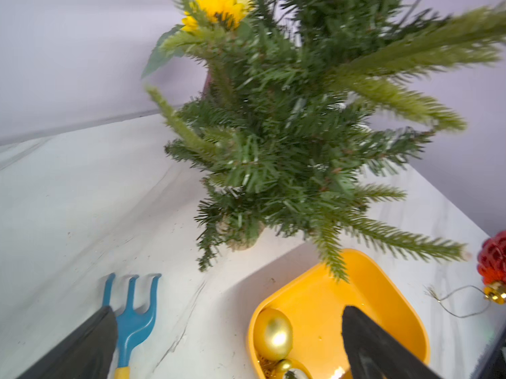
How far ahead along the tool axis is the gold ornament near [271, 330] from the TCP? -> 0.125 m
Along the approach axis only, how far from the fingertips to the yellow handle near [122, 373]? -> 0.084 m
Which way, and how far, should the hand shift sideways to be centered on the gold ornament near [271, 330]? -> 0.052 m to the right
